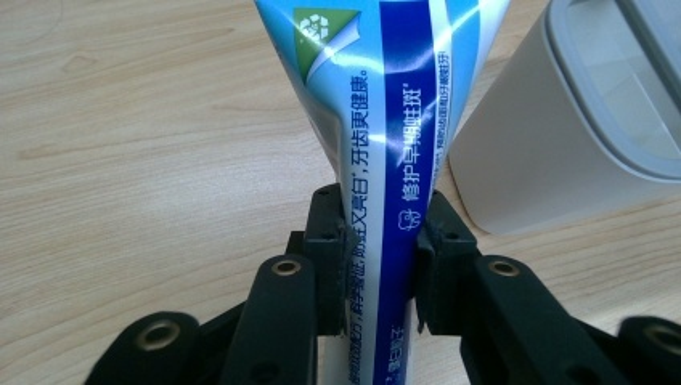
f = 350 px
* **distance camera to the toothpaste tube at (386, 121):** 7.2 centimeters
* **sensor-to-point at (89, 108) distance:** 21.9 centimeters
* **the bin at (562, 137) camera distance:** 11.7 centimeters
